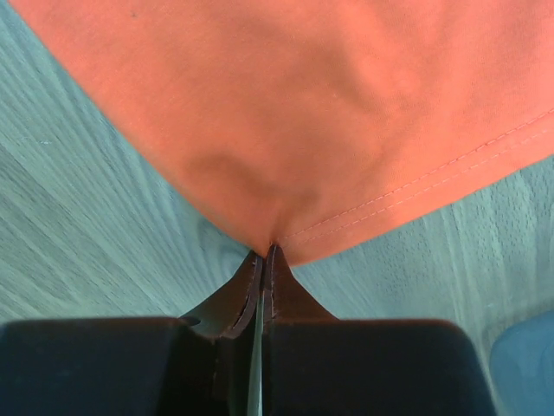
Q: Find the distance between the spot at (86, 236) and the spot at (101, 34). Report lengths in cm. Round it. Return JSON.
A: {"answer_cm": 7}
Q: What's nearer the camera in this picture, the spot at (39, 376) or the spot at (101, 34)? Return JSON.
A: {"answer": "spot at (39, 376)"}
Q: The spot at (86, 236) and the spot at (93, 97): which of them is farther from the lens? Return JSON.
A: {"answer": "spot at (86, 236)"}
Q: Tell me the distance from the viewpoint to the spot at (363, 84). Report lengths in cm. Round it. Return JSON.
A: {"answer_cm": 11}
